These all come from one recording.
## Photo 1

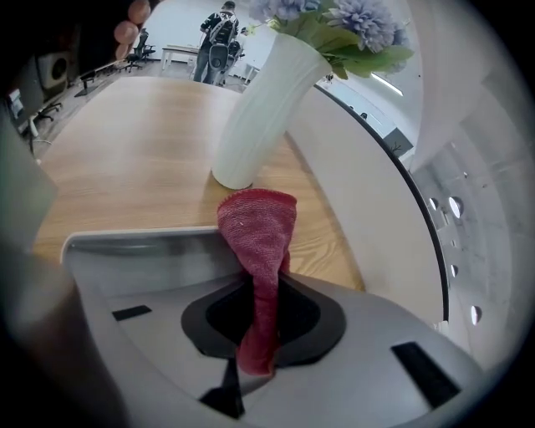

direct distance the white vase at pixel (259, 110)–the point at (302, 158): 372 mm.
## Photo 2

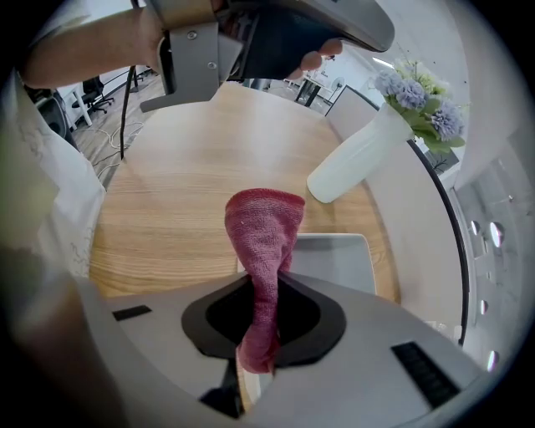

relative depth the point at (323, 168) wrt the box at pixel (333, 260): 106 mm.
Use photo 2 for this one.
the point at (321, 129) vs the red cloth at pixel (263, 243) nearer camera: The red cloth at pixel (263, 243).
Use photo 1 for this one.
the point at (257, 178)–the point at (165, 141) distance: 218 mm.
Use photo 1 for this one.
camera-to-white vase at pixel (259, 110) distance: 125 mm.
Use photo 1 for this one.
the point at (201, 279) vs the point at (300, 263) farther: The point at (300, 263).
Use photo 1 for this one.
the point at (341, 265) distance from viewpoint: 299 mm.
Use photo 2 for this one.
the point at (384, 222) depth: 388 mm.
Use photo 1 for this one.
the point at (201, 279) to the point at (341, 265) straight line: 343 mm.
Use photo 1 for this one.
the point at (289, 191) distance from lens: 323 mm.
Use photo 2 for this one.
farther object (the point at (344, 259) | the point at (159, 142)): The point at (159, 142).
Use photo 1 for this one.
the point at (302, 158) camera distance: 459 mm.
